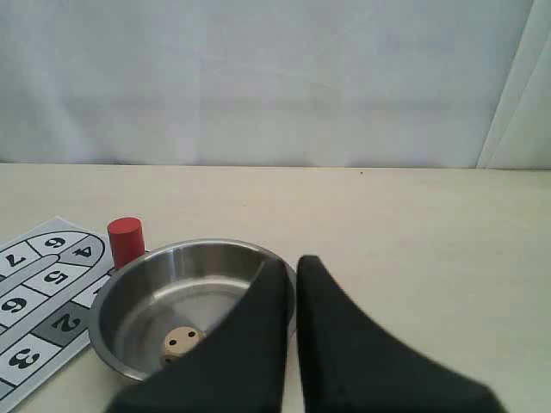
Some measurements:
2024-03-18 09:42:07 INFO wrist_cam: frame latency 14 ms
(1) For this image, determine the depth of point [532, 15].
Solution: 0.611 m
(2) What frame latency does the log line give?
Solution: 14 ms
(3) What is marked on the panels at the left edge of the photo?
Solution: Black numbers
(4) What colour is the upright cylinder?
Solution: Red
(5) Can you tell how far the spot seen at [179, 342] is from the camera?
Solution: 0.340 m
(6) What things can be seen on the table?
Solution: Metal bowl, cylinder, flat board, small round piece
